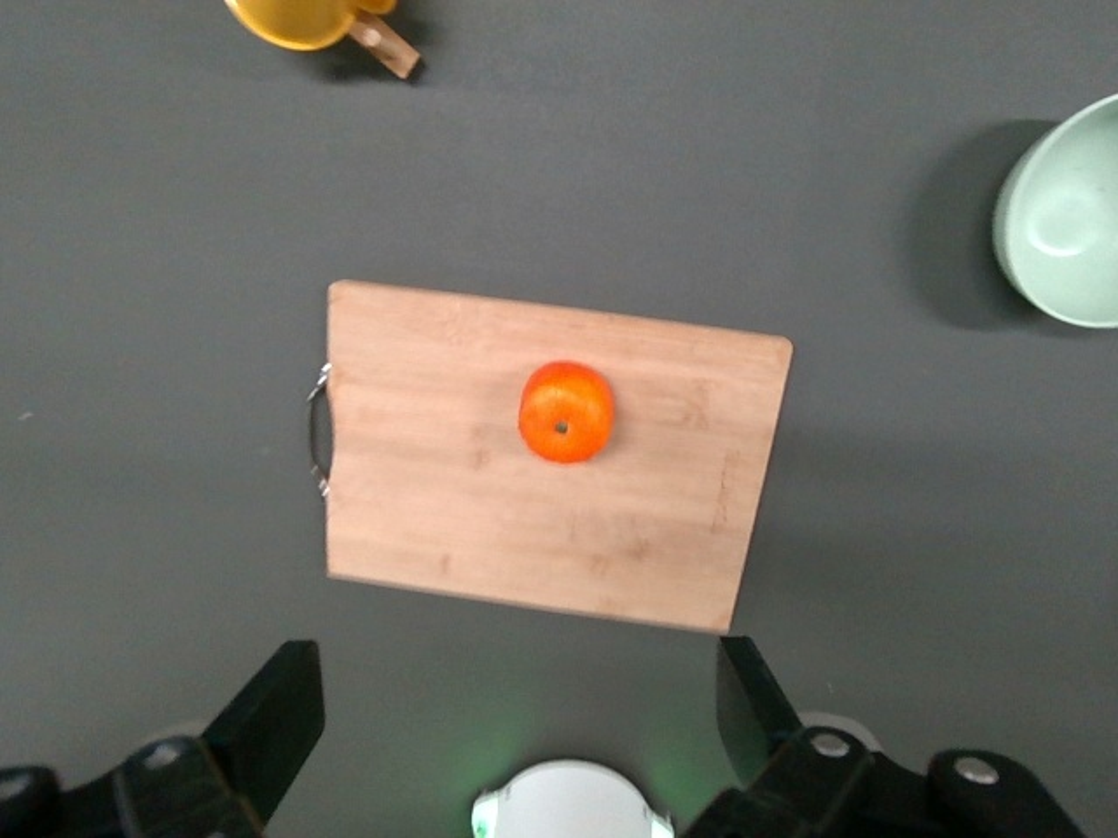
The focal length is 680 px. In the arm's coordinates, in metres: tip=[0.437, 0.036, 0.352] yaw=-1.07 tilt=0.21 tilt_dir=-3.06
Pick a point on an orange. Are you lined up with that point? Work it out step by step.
Orange: at (568, 397)
Where the gripper would land: (585, 399)
Offset right in the picture ~ -0.012 m
Offset up in the picture ~ 0.002 m
Picture right, in the arm's axes = (cos(yaw), sin(yaw)) = (cos(-1.07), sin(-1.07)) = (0.480, -0.877)
Picture up, in the arm's axes = (-sin(yaw), cos(yaw)) = (0.877, 0.480)
Move = offset right * picture right + offset up * picture up = -0.012 * (0.480, -0.877) + 0.002 * (0.877, 0.480) = (-0.004, 0.011) m
Target = tip + move = (0.437, 0.036) + (-0.004, 0.011) = (0.433, 0.047) m
Length of the move = sqrt((-0.004)**2 + 0.011**2) = 0.012 m
Lined up (within 0.02 m)? 0.012 < 0.02, so yes
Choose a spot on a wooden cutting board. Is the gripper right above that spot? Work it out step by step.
Wooden cutting board: at (441, 505)
Where the gripper would land: (585, 399)
Offset right in the picture ~ -0.117 m
Offset up in the picture ~ -0.099 m
Picture right, in the arm's axes = (cos(yaw), sin(yaw)) = (cos(-1.07), sin(-1.07)) = (0.480, -0.877)
Picture up, in the arm's axes = (-sin(yaw), cos(yaw)) = (0.877, 0.480)
Move = offset right * picture right + offset up * picture up = -0.117 * (0.480, -0.877) + (-0.099) * (0.877, 0.480) = (-0.143, 0.055) m
Target = tip + move = (0.437, 0.036) + (-0.143, 0.055) = (0.294, 0.091) m
Length of the move = sqrt((-0.143)**2 + 0.055**2) = 0.153 m
Lined up (within 0.02 m)? 0.153 >= 0.02, so no
